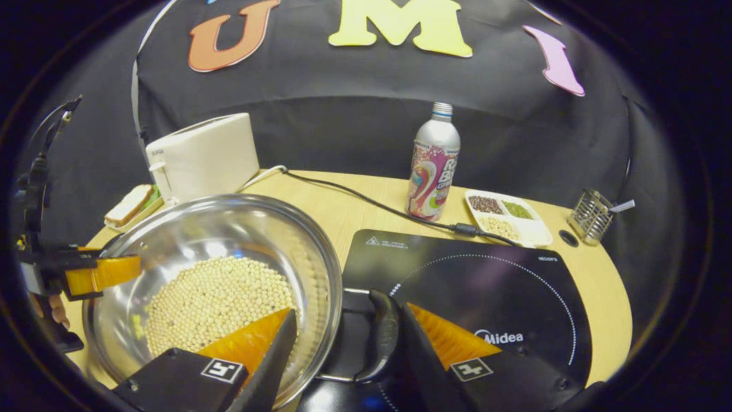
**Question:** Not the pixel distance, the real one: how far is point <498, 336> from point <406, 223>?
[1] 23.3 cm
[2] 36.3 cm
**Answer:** 1

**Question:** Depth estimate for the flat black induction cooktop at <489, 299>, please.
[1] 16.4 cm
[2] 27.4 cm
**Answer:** 1

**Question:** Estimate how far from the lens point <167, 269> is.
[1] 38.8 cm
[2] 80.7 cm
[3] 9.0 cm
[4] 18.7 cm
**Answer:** 4

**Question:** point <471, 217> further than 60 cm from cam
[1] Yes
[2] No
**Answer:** 2

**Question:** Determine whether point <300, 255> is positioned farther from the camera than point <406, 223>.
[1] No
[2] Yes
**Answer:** 1

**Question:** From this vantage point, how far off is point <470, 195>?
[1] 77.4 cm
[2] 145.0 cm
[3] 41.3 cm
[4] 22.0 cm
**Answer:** 3

